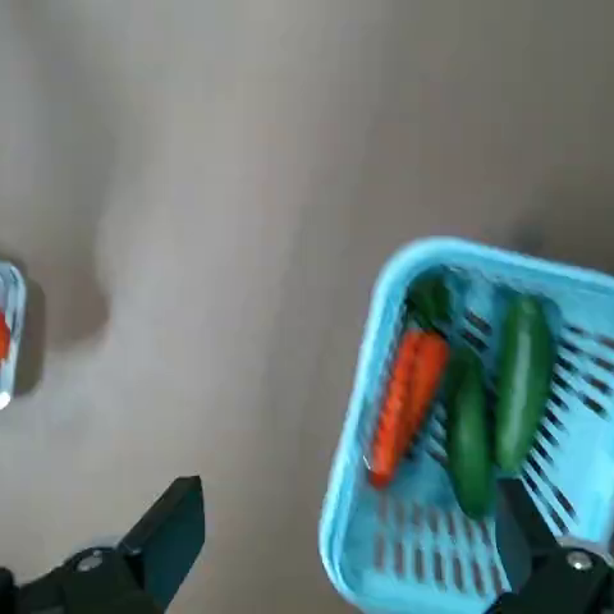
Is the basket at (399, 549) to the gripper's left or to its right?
Right

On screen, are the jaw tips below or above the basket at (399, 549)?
Above

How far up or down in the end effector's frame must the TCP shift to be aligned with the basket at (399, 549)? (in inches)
7.1 inches down

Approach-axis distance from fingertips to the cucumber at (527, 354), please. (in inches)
Around 11.7 inches

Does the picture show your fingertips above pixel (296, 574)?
Yes

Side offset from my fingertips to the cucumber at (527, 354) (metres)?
0.142 metres to the right

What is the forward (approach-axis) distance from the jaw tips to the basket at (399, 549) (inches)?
Around 9.7 inches

